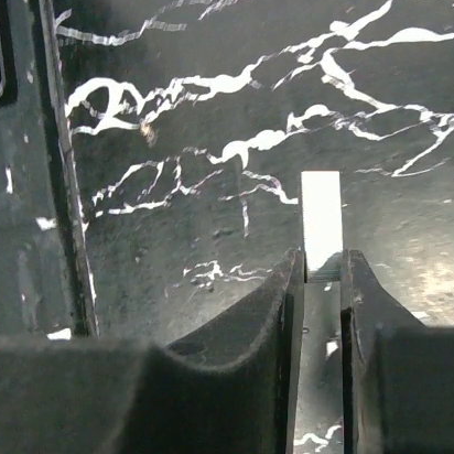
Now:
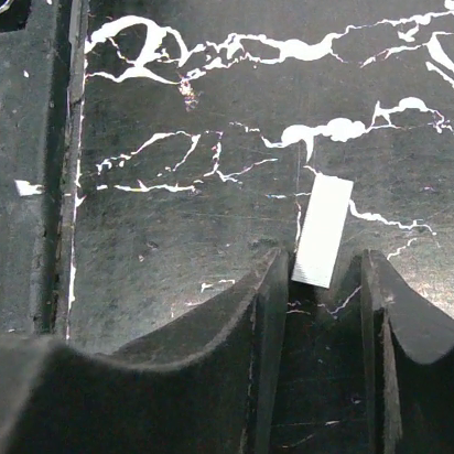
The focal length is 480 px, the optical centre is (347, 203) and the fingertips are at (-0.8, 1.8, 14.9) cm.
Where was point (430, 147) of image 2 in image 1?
[334, 141]
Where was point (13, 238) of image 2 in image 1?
[44, 261]
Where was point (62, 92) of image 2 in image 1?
[55, 146]
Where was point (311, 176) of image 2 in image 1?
[248, 179]
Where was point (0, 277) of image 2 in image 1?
[41, 290]
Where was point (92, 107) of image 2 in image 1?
[80, 156]
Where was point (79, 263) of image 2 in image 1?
[94, 270]
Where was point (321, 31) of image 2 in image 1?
[240, 65]
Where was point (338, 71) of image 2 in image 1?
[258, 95]
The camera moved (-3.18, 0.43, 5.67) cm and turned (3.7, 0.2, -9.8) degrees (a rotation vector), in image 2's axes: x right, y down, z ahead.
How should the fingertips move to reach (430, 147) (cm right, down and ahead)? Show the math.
Same point in image 1: (334, 141)
Lens distortion: small
Corrected for the turn = (334, 141) rotated by (-3.7, -0.2, 9.8) degrees = (340, 171)
Parallax in x = 340 - 430 = -90 px
Pixels from centre = 340 - 347 = -7 px
Depth = (focal length * move right - pixels from centre * move ahead) / parallax = (480 * (-3.18) - (-7) * 5.67) / (-90) = (-1526.4 - (-39.69)) / (-90) = -1486.71 / (-90) = 16.5 cm
Right of the camera = (x - centre x) * depth / focal length = (430 - 347) * 16.5 / 480 = 2.9 cm
Down from the camera = (y - centre y) * depth / focal length = (147 - 203) * 16.5 / 480 = -1.9 cm
From the fingertips = (right, down, depth) - fingertips = (2.9, -1.9, 16.5) - (-0.8, 1.8, 14.9) = (3.7, -3.7, 1.6) cm
Would closing now pinch that exact spot? no
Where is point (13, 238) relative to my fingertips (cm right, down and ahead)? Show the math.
Same point in image 1: (44, 261)
Lens distortion: small, but there's too little parallax to triangulate reliably
Depth: about 15.5 cm
Right of the camera = (x - centre x) * depth / focal length = (13 - 347) * 15.5 / 480 = -10.8 cm
Down from the camera = (y - centre y) * depth / focal length = (238 - 203) * 15.5 / 480 = 1.1 cm
From the fingertips = (right, down, depth) - fingertips = (-10.8, 1.1, 15.5) - (-0.8, 1.8, 14.9) = (-10.0, -0.7, 0.6) cm
Would closing now pinch that exact spot? no
